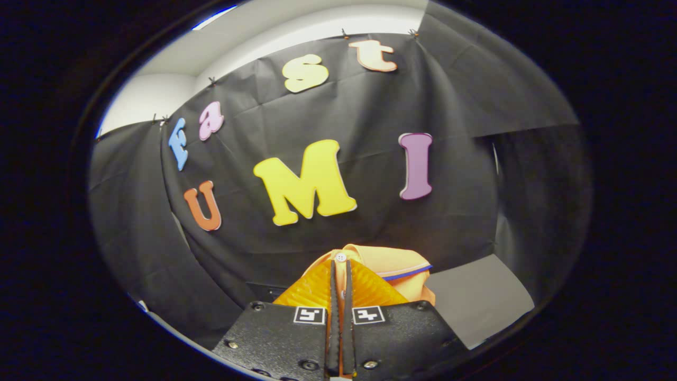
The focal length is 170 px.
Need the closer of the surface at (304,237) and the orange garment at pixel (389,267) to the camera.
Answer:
It's the orange garment at pixel (389,267).
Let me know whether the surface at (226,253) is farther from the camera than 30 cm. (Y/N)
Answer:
Y
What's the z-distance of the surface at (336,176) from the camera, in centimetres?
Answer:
61.7 cm.
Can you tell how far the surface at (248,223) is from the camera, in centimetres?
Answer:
69.1 cm from the camera.
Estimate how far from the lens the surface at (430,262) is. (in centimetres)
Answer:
About 67.0 cm from the camera.
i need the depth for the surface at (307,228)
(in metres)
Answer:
Close to 0.674 m.
